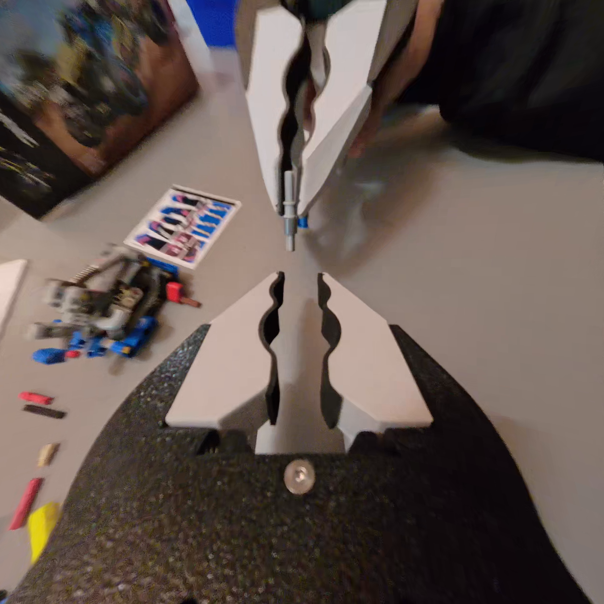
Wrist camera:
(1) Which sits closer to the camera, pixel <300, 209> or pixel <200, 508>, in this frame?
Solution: pixel <200, 508>
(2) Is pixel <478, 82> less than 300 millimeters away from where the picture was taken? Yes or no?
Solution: yes
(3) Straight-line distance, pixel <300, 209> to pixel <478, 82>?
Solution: 181 millimeters
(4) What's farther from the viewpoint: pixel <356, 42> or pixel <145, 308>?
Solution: pixel <145, 308>
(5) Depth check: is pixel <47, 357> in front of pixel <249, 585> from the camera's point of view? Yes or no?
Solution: no
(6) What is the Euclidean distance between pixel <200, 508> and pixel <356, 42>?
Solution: 178 millimeters
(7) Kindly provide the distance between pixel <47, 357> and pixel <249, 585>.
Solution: 175 millimeters
